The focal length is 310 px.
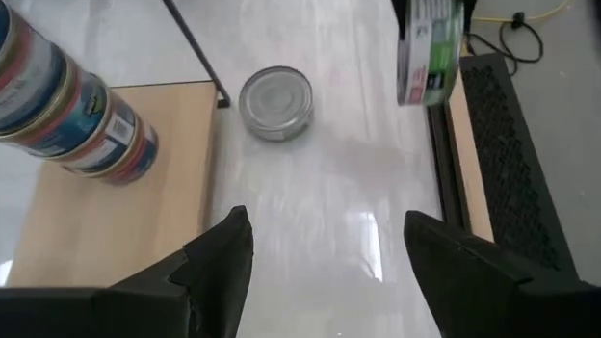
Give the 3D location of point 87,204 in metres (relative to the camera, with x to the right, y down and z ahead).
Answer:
(-0.227, 0.038, 0.329)

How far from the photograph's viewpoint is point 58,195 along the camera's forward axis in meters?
0.34

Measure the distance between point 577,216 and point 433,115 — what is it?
1.13m

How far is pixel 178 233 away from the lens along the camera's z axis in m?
0.30

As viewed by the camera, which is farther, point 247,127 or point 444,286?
point 247,127

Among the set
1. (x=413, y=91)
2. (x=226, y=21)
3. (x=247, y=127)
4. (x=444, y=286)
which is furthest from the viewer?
(x=226, y=21)

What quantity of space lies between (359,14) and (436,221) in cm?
40.2

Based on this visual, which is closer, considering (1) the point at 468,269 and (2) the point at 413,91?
(1) the point at 468,269

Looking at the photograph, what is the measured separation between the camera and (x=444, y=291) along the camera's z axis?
0.266 feet

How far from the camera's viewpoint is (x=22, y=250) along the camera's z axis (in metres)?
0.32

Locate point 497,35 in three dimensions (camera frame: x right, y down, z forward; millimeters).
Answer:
(876, -596, 1371)

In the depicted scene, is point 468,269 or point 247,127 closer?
point 468,269

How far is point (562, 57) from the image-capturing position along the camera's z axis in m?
1.30

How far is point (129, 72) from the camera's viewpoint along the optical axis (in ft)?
1.44

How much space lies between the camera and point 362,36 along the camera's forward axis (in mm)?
411

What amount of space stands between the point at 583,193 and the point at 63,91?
58.74 inches

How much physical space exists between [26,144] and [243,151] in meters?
0.20

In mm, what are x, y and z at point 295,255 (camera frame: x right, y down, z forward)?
(-6, 91, 327)

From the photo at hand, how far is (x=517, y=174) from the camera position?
1.953ft

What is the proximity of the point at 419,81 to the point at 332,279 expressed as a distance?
0.21 meters

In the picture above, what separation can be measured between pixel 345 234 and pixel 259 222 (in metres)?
0.09

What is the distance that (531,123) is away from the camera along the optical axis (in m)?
1.22

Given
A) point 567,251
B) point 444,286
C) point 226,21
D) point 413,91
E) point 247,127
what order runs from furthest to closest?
point 567,251 → point 226,21 → point 247,127 → point 413,91 → point 444,286
